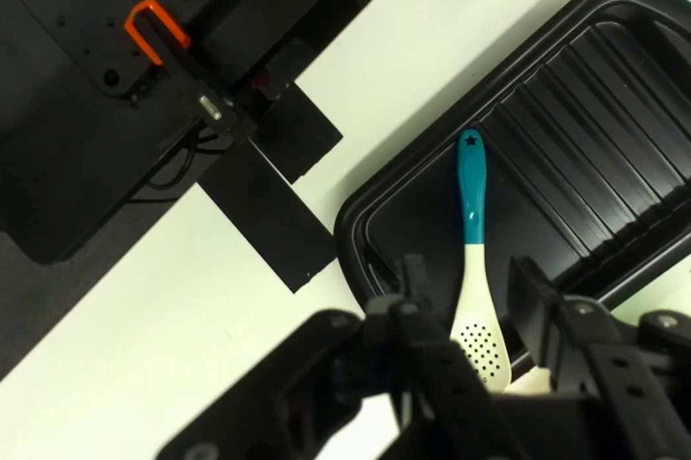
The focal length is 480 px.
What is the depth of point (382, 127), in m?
0.320
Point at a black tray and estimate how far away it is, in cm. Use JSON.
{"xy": [620, 113], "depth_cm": 29.4}
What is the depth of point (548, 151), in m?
0.302
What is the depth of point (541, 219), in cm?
30.9
